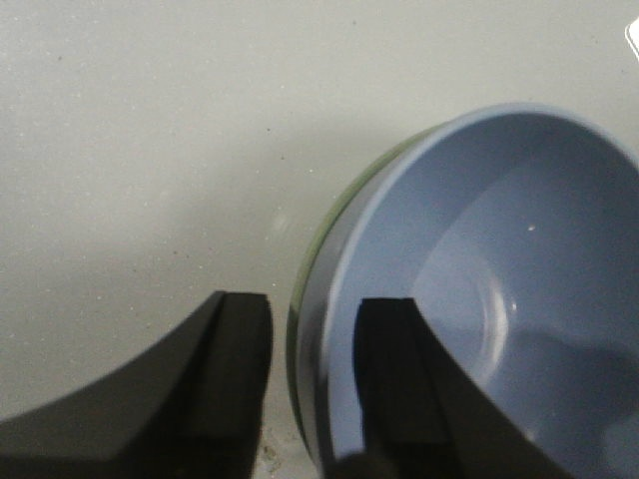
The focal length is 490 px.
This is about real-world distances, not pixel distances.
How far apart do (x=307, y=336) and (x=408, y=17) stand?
0.148m

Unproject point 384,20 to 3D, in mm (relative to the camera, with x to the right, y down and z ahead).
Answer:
(26, -80, 199)

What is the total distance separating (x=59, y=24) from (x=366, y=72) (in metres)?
0.115

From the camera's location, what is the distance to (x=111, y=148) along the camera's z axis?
0.594 ft

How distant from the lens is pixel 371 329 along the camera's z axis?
3.98 inches

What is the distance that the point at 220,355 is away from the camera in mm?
89

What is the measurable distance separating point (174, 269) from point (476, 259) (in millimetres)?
115

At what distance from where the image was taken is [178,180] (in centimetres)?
18.5

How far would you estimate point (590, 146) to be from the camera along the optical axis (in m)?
0.151

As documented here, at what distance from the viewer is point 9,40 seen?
17.4 centimetres

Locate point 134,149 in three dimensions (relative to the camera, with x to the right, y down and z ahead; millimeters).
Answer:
(-69, -25, 182)

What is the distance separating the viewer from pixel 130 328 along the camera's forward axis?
0.183 meters

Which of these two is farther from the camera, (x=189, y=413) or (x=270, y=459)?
(x=270, y=459)

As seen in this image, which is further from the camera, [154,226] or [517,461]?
[154,226]

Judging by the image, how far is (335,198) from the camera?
195mm

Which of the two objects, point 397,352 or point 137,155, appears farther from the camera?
point 137,155

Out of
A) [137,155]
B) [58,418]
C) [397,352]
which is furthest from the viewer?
[137,155]

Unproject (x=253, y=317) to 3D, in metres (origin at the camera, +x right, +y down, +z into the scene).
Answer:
(-0.014, 0.021, 0.102)

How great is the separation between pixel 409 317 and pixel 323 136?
4.13 inches

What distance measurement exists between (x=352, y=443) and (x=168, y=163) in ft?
0.383

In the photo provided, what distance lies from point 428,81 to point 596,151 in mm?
74

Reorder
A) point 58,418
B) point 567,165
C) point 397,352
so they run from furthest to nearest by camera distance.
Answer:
point 567,165 > point 397,352 > point 58,418

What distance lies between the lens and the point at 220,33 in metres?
0.187
